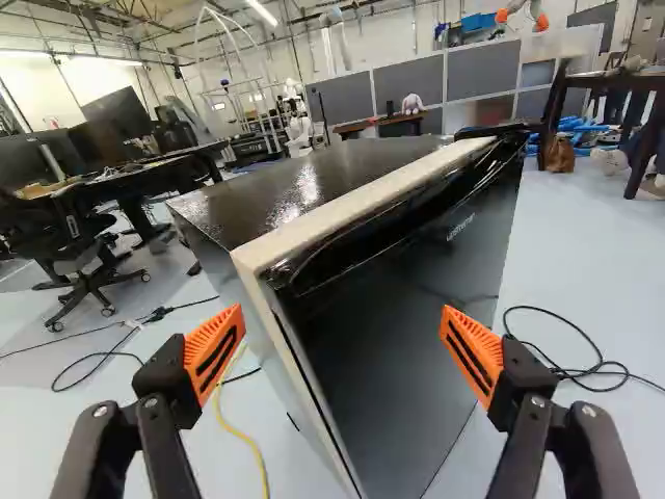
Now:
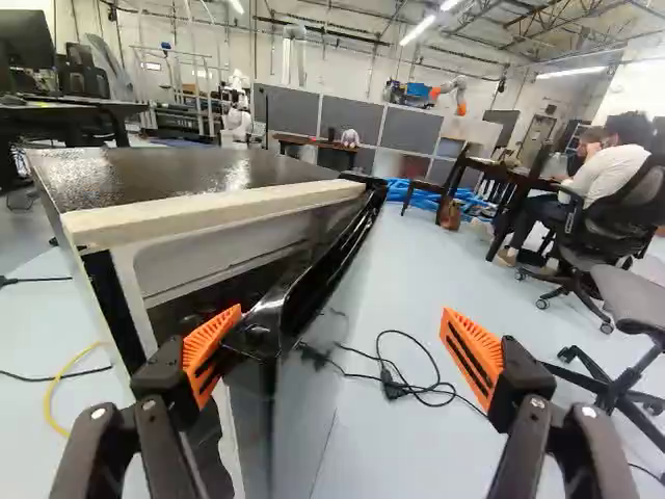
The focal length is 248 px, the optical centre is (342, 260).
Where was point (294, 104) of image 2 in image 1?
[346, 90]
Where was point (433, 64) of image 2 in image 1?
out of view
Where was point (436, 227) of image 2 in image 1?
[541, 173]
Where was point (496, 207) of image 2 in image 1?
[619, 128]
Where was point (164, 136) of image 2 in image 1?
[242, 165]
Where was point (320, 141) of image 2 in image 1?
[380, 120]
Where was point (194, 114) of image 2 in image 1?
[261, 137]
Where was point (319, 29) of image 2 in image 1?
[351, 6]
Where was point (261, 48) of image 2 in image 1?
[300, 50]
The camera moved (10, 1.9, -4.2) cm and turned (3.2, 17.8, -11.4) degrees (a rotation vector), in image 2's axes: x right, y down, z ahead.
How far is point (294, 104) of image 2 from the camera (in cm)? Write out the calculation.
Match in image 1: (346, 90)
Lens distortion: small
Corrected for the turn = (346, 90) rotated by (-3.2, -17.8, 11.4) degrees = (301, 103)
Shift in x = 301 - 294 = 7 px, too small to triangulate
Depth ≈ 296.4 cm
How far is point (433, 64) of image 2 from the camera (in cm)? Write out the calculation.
Match in image 1: out of view, so can't triangulate
Depth ≈ 643.6 cm
